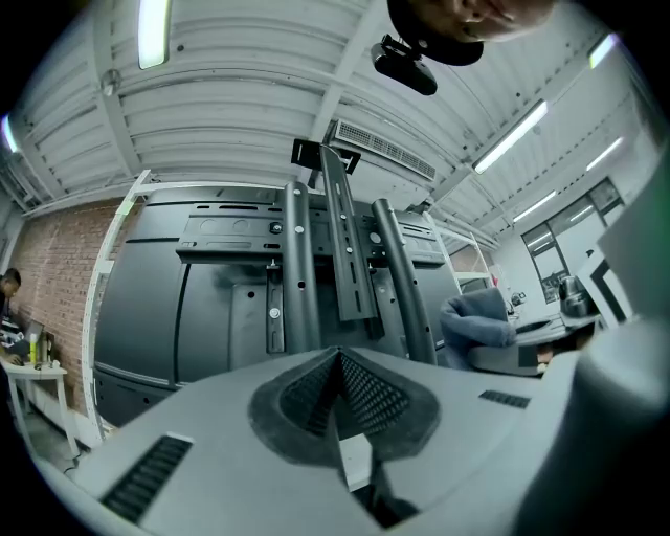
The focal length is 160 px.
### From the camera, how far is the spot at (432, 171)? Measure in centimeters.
Roughly 146.3 cm.

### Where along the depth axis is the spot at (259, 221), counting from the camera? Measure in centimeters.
About 28.9 cm from the camera.

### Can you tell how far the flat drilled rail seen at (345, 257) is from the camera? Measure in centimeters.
Around 31.4 cm.

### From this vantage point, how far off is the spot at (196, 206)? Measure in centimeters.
Around 25.5 cm.

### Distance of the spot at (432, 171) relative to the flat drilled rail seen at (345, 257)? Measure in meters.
I get 1.935 m.

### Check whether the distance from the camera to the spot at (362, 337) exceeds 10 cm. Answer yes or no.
yes

